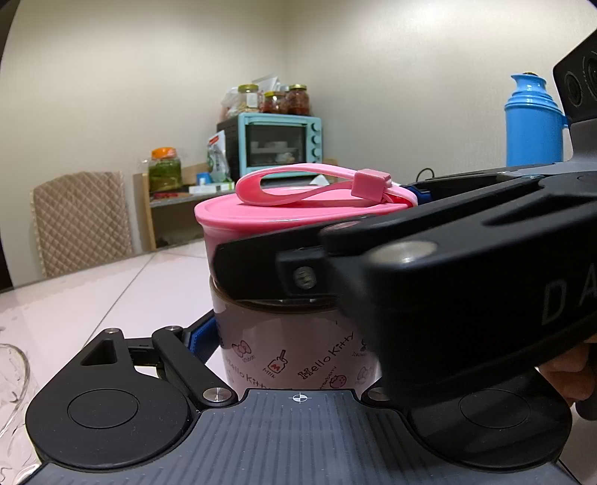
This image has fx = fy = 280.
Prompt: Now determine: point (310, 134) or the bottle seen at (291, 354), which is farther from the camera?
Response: point (310, 134)

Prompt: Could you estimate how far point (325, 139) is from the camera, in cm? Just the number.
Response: 128.5

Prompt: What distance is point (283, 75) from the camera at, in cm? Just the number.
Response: 136.3

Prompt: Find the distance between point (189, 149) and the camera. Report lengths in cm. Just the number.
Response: 116.5

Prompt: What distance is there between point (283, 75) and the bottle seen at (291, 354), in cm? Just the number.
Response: 161.7

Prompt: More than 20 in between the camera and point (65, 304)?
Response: No

